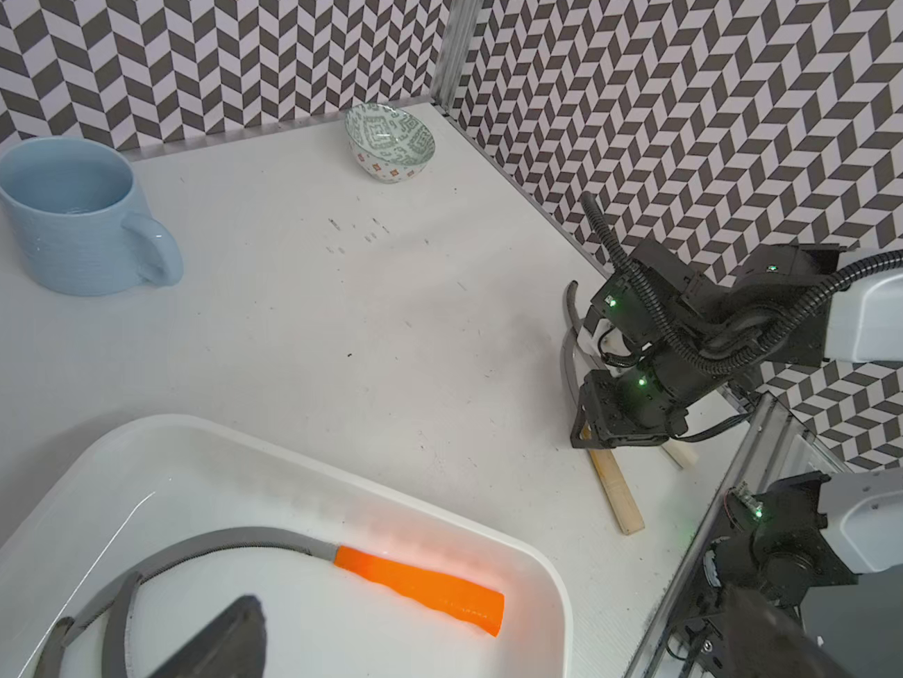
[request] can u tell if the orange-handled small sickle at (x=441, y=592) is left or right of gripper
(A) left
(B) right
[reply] A
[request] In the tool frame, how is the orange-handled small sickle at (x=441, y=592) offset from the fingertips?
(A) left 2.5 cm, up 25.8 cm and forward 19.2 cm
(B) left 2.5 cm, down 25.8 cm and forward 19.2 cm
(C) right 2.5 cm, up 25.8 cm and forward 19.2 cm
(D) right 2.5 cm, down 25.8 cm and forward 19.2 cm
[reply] B
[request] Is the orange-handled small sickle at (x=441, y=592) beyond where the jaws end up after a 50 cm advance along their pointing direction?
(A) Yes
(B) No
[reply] B
